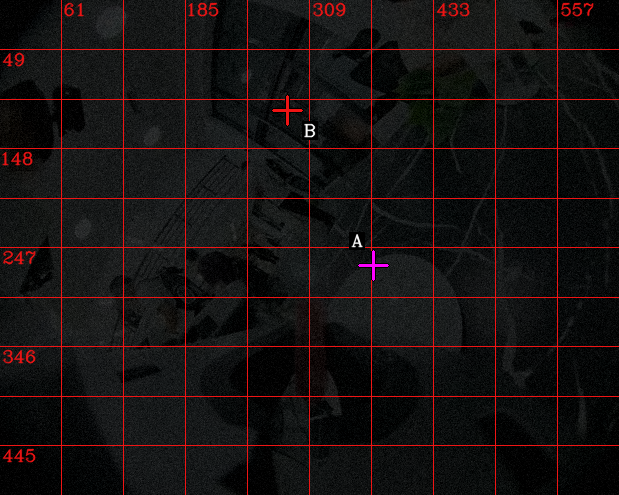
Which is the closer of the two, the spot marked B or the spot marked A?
the spot marked A
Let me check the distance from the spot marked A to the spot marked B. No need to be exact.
4.3 m
